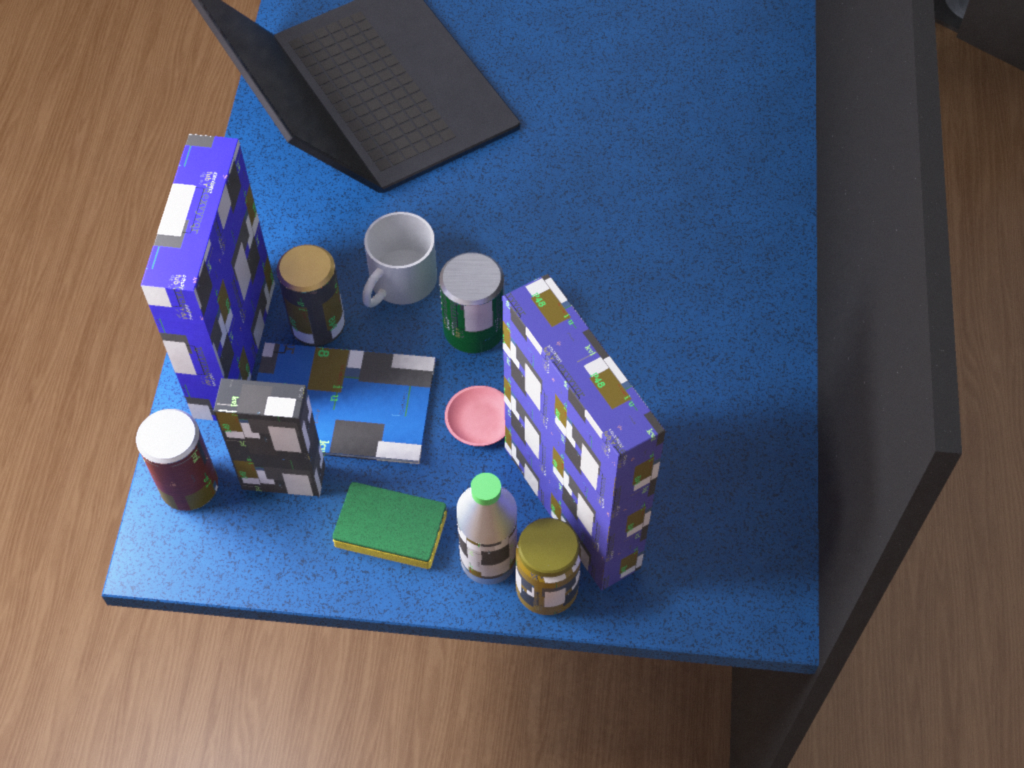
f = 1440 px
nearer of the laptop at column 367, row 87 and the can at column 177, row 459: The can.
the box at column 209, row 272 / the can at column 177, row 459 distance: 20cm.
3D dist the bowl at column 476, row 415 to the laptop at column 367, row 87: 52cm.
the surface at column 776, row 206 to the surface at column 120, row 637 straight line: 128cm.
